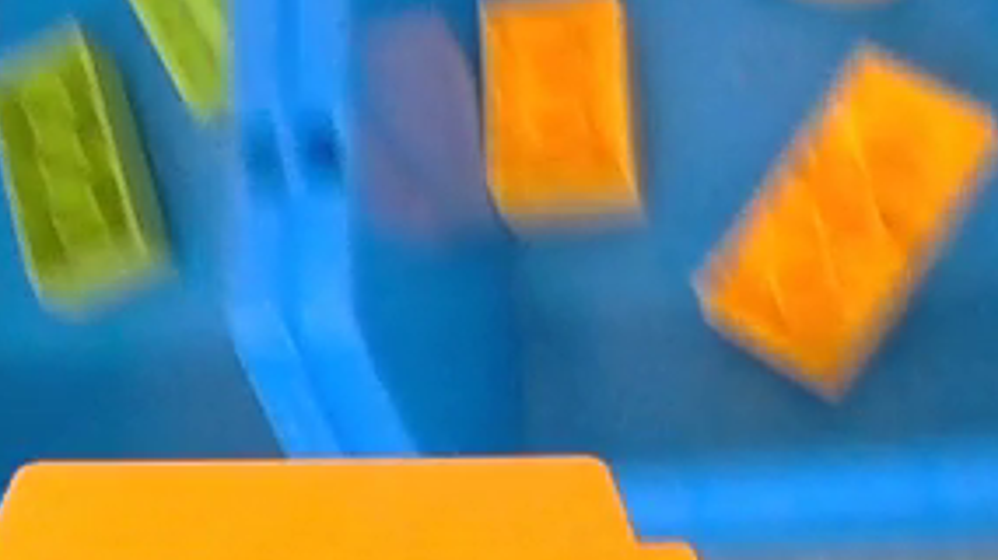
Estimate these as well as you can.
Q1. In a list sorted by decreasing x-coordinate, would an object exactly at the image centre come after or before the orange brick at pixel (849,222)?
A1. After

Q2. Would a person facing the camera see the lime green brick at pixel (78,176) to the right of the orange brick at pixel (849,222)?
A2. Yes

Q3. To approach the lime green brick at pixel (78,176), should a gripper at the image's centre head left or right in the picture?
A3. Left

